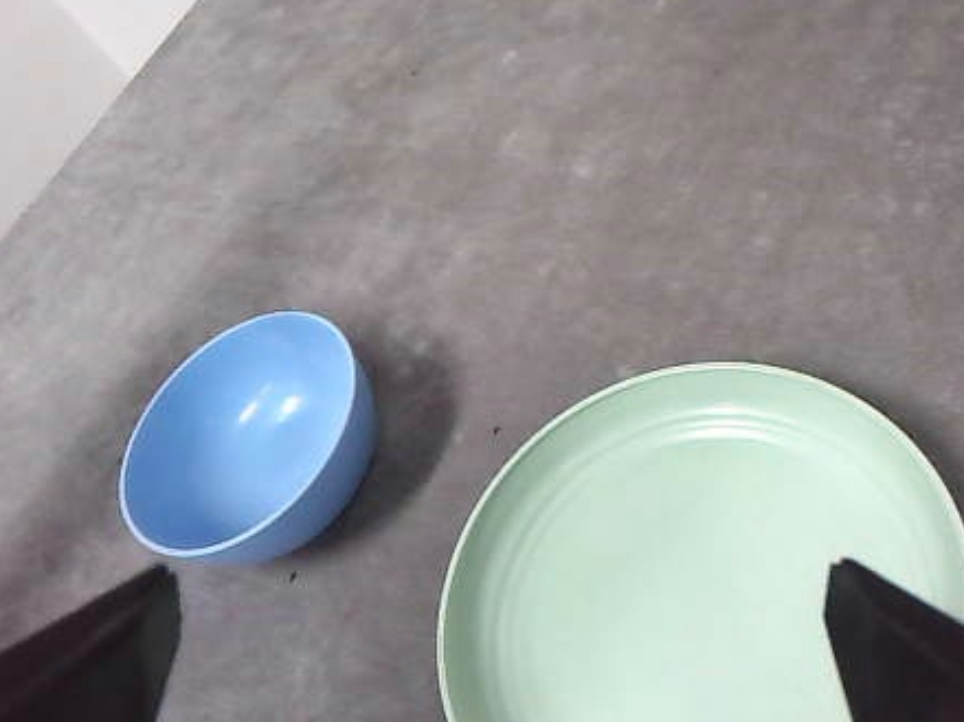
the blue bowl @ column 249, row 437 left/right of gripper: left
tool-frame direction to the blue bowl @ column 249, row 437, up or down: down
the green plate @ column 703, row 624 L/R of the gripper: right
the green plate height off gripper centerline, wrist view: 6.1 inches down
